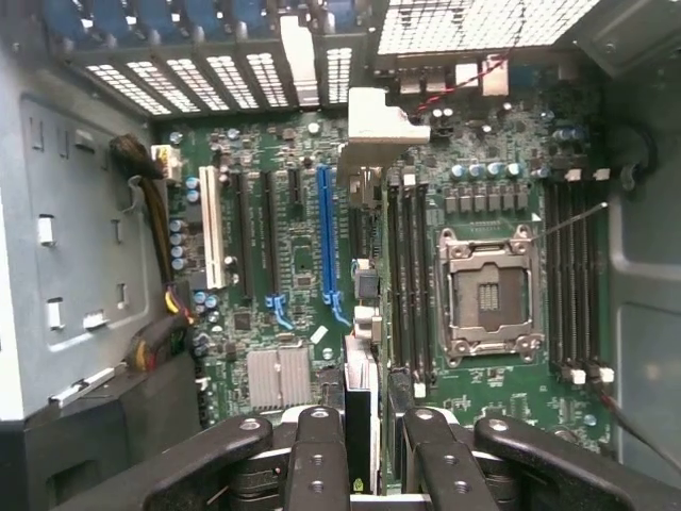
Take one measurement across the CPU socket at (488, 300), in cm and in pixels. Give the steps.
True span ≈ 8.3 cm
Edges: (485, 241), (492, 353)
Span in the image = √((492 − 485)² + (353 − 241)²) = 112 px
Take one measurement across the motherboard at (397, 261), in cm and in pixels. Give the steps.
True span ≈ 31.6 cm
Edges: (173, 267), (605, 257)
Span in the image = √((605 − 173)² + (267 − 257)²) = 432 px
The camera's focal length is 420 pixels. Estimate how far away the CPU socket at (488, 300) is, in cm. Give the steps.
Distance = focal length × true span ÷ span in the image = 420 × 8.3 ÷ 112 = 31.1 cm
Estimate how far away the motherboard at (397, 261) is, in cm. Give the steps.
Distance = focal length × true span ÷ span in the image = 420 × 31.6 ÷ 432 = 30.7 cm
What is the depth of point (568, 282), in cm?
30.6
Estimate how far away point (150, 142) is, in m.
0.296
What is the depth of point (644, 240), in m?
0.278
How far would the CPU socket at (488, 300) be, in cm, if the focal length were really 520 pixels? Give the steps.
Distance = focal length × true span ÷ span in the image = 520 × 8.3 ÷ 112 = 38.5 cm
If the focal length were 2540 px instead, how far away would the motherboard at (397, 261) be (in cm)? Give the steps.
Distance = focal length × true span ÷ span in the image = 2540 × 31.6 ÷ 432 = 185.8 cm
